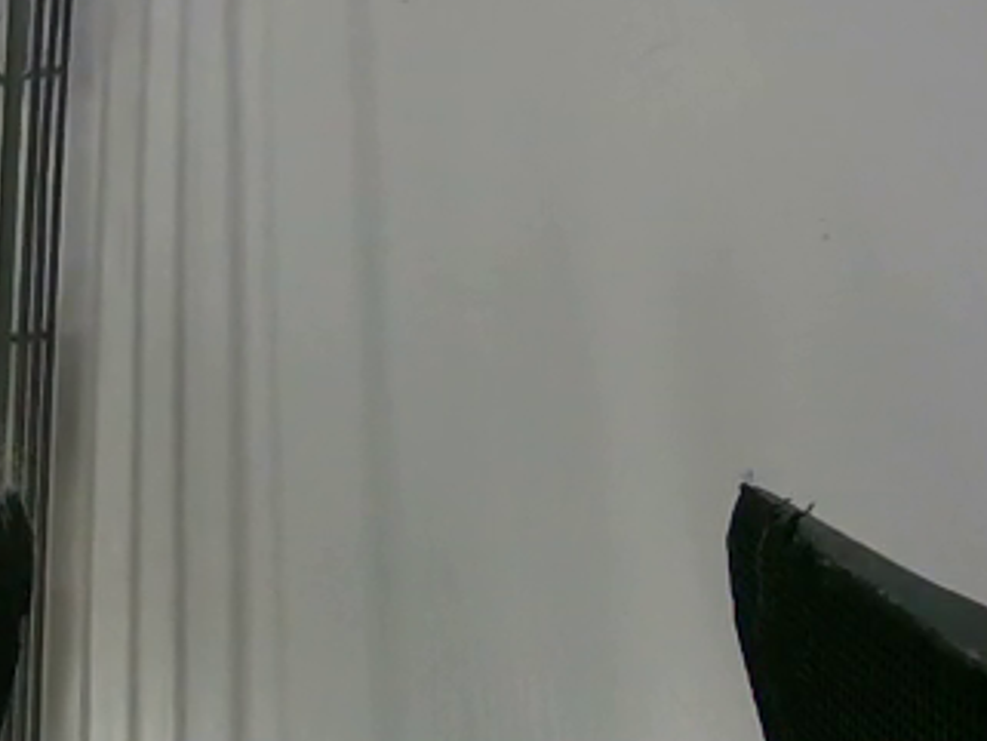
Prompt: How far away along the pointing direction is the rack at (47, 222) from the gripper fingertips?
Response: Roughly 26.0 centimeters.

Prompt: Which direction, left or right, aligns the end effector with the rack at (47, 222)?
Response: My answer: left.

